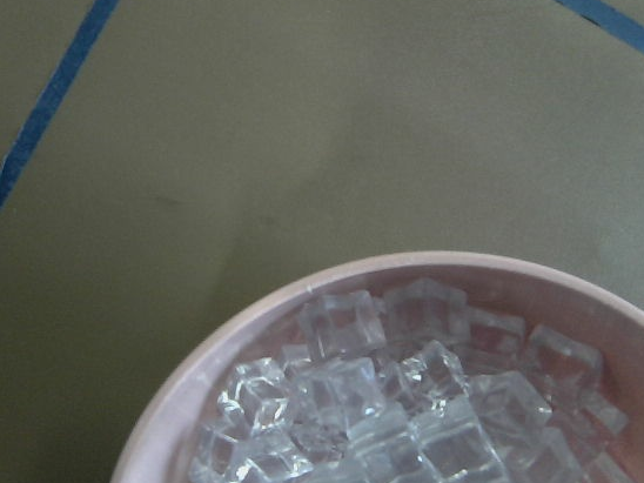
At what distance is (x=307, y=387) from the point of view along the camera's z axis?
0.203 meters

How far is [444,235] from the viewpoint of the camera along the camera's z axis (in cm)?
25.1

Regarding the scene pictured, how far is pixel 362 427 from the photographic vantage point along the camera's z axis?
0.648 ft

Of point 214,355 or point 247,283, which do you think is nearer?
point 214,355

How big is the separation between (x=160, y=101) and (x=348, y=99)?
87 mm

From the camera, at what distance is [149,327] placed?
0.257 meters

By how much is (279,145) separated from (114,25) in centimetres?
9.4

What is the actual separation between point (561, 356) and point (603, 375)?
1.7 centimetres

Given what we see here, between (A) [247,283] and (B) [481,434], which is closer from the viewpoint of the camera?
(B) [481,434]

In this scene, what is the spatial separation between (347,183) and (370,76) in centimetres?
5.0

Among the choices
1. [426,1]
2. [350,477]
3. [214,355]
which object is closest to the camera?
[214,355]

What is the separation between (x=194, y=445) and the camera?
20.5 cm

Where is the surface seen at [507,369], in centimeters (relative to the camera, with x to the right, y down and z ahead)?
(6.9, 4.8, 20.3)

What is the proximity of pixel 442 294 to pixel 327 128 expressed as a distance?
0.095m

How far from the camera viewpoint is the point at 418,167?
0.820 ft

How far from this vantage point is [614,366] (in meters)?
0.193

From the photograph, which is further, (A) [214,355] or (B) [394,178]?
(B) [394,178]

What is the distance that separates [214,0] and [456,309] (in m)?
0.174

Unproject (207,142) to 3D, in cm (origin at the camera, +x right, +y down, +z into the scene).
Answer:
(-5.3, -4.6, 25.2)

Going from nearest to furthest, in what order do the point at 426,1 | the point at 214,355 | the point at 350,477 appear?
the point at 214,355, the point at 350,477, the point at 426,1

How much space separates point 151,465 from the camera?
17.7cm

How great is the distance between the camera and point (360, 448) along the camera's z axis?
0.196 meters

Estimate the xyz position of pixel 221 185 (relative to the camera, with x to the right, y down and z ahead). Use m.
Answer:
(-0.047, -0.026, 0.253)
